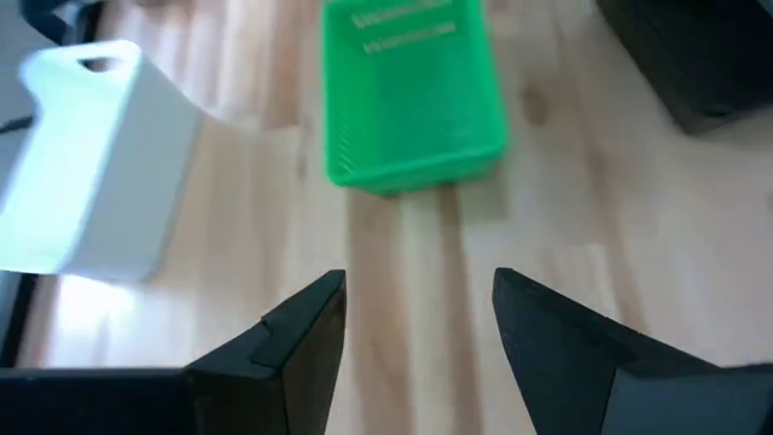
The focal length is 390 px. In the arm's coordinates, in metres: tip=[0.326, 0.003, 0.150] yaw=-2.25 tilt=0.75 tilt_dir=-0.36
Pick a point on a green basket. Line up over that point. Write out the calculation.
Green basket: at (414, 119)
Spot straight below the gripper: (477, 334)
Offset right in the picture: about -0.035 m
Offset up in the picture: about 0.168 m
Picture right, in the arm's axes = (cos(yaw), sin(yaw)) = (cos(-2.25), sin(-2.25)) = (-0.628, -0.778)
Picture up, in the arm's axes = (-sin(yaw), cos(yaw)) = (0.778, -0.628)
Move = offset right * picture right + offset up * picture up = -0.035 * (-0.628, -0.778) + 0.168 * (0.778, -0.628) = (0.153, -0.078) m
Goal = tip + move = (0.326, 0.003) + (0.153, -0.078) = (0.479, -0.075) m
Distance to move = sqrt(0.153^2 + (-0.078)^2) = 0.172 m
Lined up already (within 0.02 m)? 0.172 >= 0.02, so no
